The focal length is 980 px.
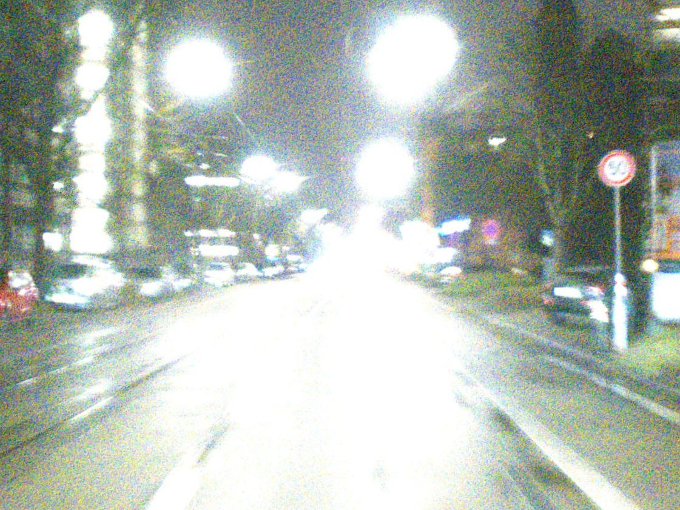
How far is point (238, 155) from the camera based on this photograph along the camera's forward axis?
5945cm

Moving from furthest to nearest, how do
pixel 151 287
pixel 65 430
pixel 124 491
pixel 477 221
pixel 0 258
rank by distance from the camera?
1. pixel 151 287
2. pixel 0 258
3. pixel 477 221
4. pixel 65 430
5. pixel 124 491

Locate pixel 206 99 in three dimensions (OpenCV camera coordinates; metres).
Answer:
(-8.00, -8.91, 59.10)

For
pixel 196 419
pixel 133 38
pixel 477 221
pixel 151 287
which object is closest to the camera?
pixel 196 419

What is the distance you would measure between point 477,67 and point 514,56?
1432mm

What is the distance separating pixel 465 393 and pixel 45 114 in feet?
67.7

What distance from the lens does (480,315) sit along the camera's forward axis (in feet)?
108

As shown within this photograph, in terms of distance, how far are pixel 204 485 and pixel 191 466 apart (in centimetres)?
43

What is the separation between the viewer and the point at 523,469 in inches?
288

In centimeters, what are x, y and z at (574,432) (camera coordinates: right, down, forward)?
(213, 154, 883)

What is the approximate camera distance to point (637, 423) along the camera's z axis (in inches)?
378

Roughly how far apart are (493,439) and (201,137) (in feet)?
136

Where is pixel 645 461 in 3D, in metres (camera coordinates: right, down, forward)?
(2.44, 1.57, 7.74)

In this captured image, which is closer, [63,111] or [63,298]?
[63,111]

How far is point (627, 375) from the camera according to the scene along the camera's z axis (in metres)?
14.6

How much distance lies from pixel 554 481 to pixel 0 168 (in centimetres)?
2253

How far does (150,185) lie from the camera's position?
46.2m

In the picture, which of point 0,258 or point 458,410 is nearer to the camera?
point 458,410

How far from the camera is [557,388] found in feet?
39.7

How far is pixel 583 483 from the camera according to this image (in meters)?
7.05

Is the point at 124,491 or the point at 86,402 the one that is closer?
the point at 124,491

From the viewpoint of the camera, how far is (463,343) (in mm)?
18238

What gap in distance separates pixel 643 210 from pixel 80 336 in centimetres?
1127
